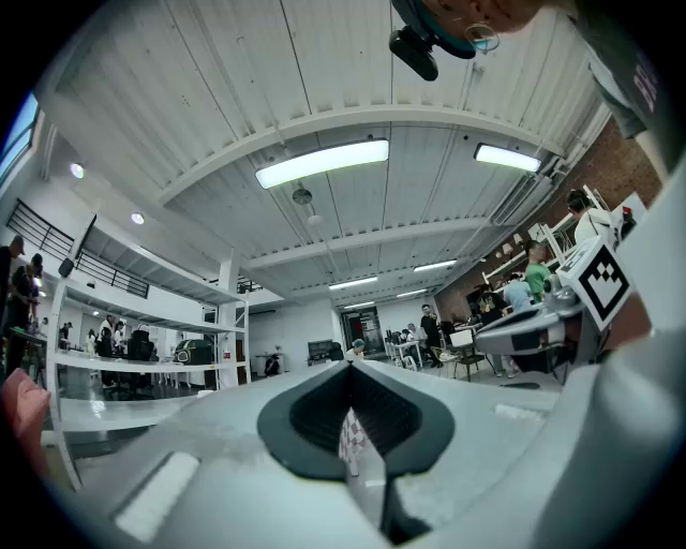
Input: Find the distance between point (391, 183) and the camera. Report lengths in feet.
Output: Estimated at 6.0 ft.
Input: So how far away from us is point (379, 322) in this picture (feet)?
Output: Its depth is about 14.9 ft.
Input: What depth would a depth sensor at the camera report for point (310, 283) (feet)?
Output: Somewhere near 15.0 ft.
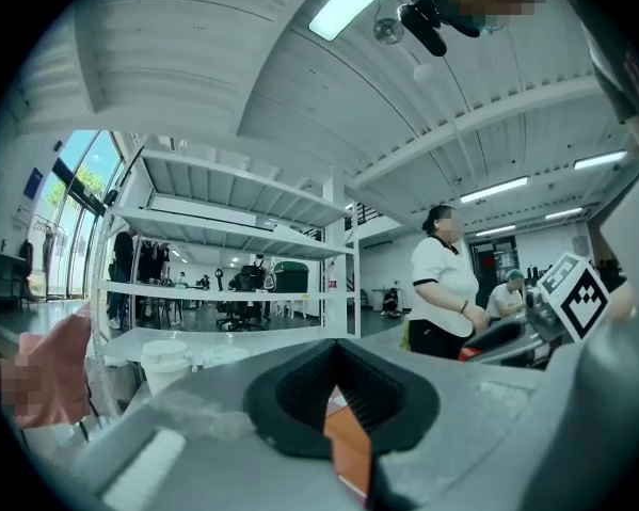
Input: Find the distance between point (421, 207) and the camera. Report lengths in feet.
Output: Estimated at 10.5 ft.
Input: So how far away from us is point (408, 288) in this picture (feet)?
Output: Its depth is about 14.2 ft.
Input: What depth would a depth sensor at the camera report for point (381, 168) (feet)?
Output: Somewhere near 6.6 ft.
